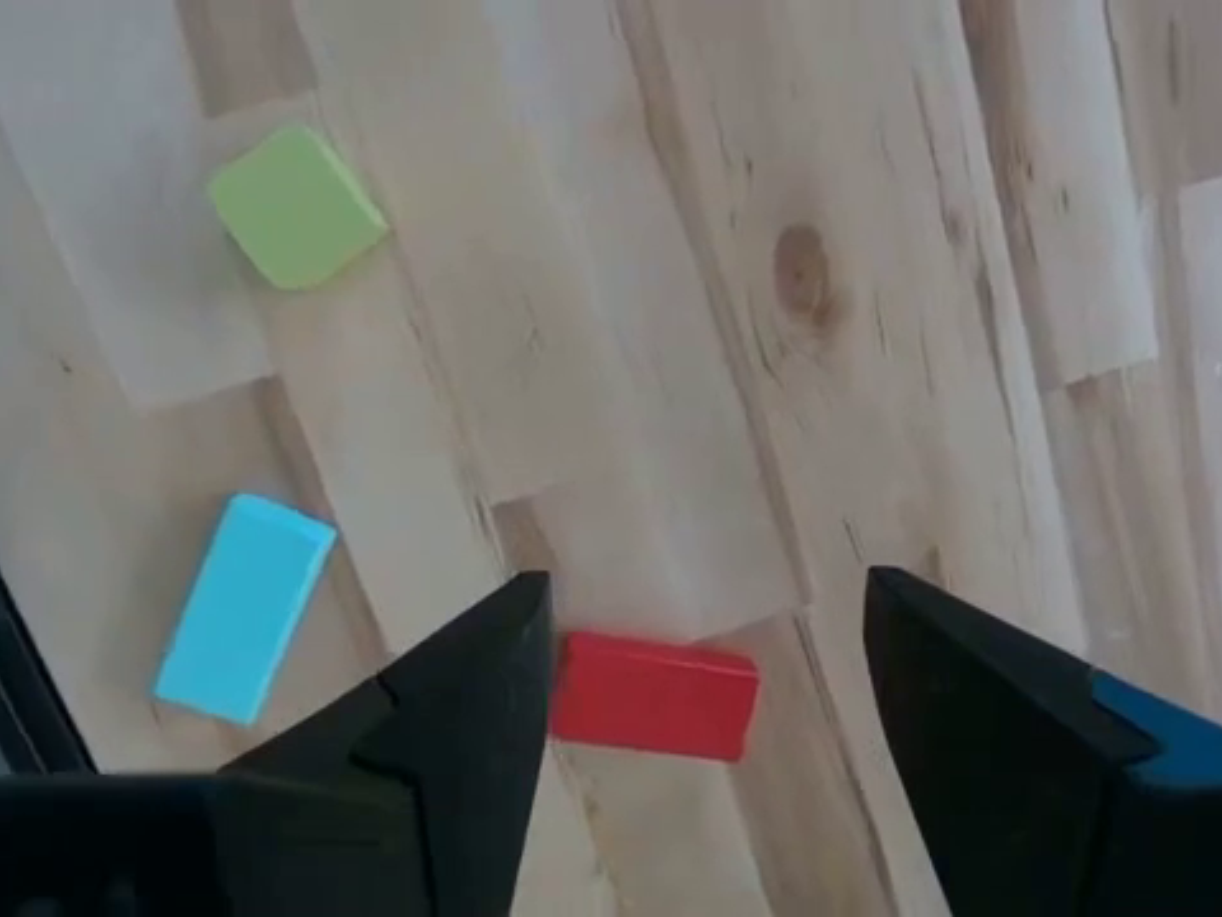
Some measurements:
farther target (the light blue bar at [245, 607], the yellow-green cube at [299, 207]): the light blue bar
width of the yellow-green cube at [299, 207]: 0.03 m
the light blue bar at [245, 607] distance from the red bar at [655, 699]: 0.12 m
